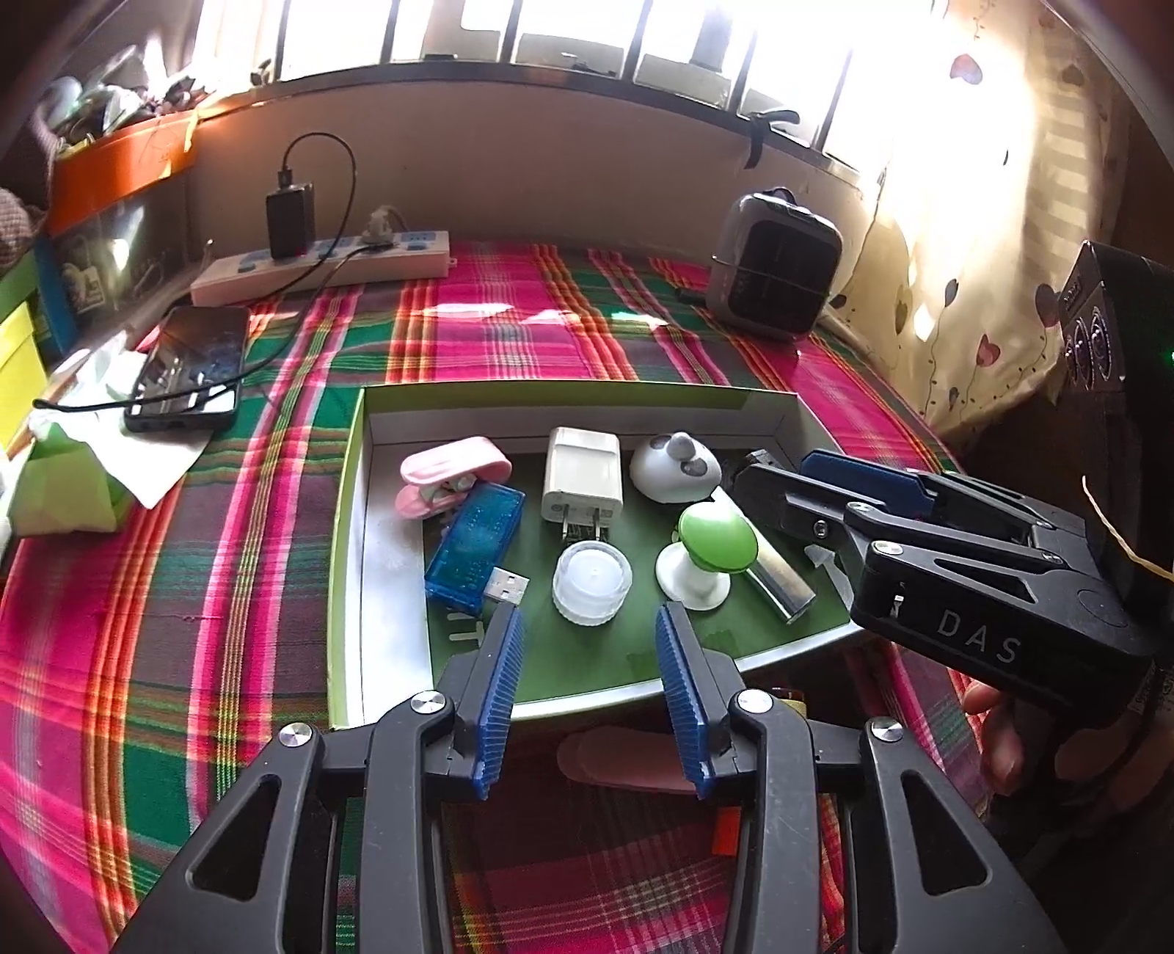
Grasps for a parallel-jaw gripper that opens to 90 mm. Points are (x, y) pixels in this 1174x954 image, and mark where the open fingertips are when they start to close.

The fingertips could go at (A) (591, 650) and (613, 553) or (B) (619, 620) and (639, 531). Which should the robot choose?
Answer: A

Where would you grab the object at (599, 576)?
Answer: [[533, 610], [635, 578]]

